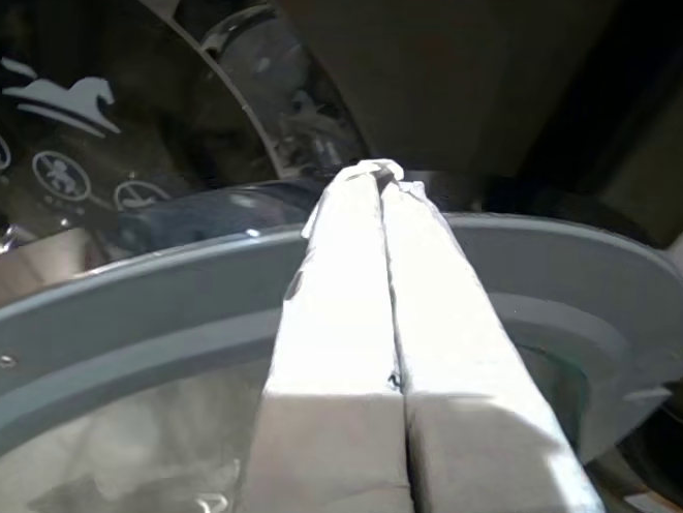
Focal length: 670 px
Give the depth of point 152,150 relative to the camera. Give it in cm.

51.8

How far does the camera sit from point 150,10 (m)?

0.410

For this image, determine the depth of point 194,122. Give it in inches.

18.7

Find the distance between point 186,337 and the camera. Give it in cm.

24.4

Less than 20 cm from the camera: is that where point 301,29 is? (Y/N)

N

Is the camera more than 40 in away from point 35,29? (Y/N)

N

